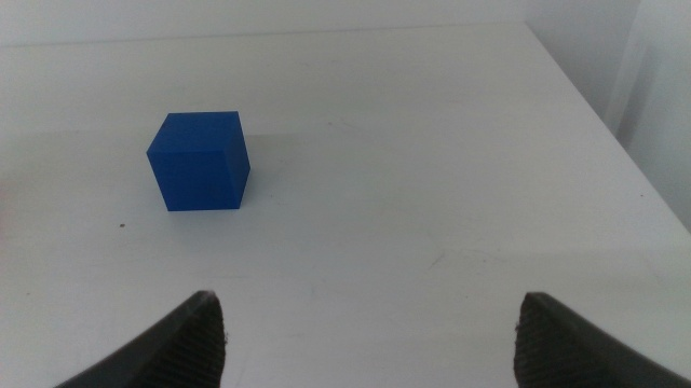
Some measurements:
Would the blue cube make it through a 10 centimetres-wide passage? Answer yes or no.

yes

Distance of the blue cube from the lens? A rough figure will do. Don't use digits.

thirty-two centimetres

